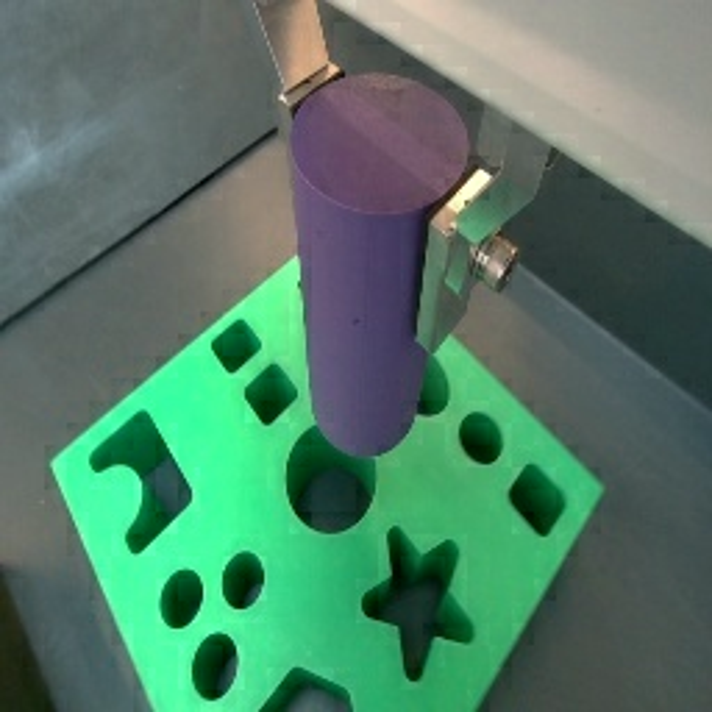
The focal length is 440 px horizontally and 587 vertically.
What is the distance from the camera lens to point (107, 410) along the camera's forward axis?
326 mm

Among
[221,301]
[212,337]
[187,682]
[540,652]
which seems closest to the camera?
[187,682]

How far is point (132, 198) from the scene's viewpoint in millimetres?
407

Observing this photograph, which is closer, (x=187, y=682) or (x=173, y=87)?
(x=187, y=682)

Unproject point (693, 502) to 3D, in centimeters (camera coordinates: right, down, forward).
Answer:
(23.7, 7.5, 29.4)

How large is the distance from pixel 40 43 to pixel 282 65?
372mm

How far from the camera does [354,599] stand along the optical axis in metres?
0.220

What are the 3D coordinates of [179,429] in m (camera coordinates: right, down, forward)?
(-0.103, 0.034, 0.264)

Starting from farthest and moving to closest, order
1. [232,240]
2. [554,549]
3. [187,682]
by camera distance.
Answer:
1. [232,240]
2. [554,549]
3. [187,682]

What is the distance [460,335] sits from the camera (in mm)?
358

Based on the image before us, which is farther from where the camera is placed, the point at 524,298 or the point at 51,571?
the point at 524,298

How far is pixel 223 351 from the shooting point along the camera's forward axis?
30.6 cm

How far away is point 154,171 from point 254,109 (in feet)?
0.395

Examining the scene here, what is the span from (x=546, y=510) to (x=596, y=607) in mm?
57

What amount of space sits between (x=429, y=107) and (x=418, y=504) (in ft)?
0.548

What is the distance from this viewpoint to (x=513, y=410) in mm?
269

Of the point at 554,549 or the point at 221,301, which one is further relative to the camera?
the point at 221,301

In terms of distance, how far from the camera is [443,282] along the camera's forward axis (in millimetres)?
116

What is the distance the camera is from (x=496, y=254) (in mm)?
107

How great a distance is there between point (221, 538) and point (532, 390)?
0.240m

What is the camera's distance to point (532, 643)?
25.6cm

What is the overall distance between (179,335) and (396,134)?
0.934 ft

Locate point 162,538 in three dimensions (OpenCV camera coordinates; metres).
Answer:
(-0.101, 0.074, 0.234)
